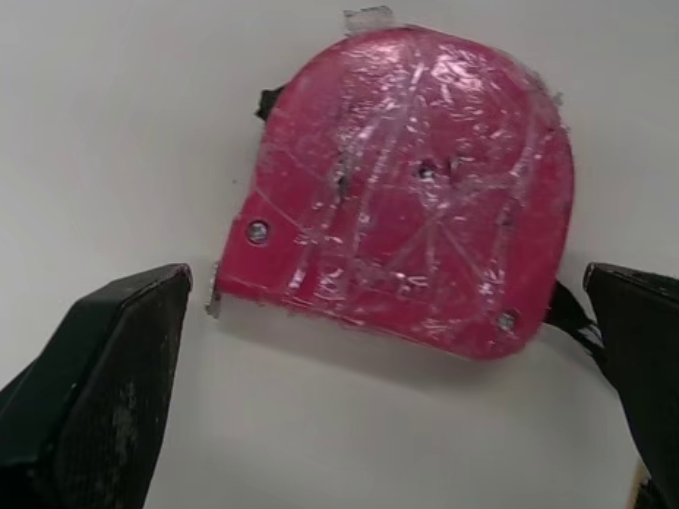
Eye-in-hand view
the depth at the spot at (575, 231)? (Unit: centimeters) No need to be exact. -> 11
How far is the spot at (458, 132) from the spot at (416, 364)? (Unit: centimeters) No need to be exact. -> 4
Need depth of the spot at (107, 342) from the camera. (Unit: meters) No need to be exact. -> 0.07
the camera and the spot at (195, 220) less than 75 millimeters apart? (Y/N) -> N
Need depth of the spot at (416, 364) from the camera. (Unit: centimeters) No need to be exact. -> 11
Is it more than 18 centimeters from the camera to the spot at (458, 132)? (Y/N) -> N
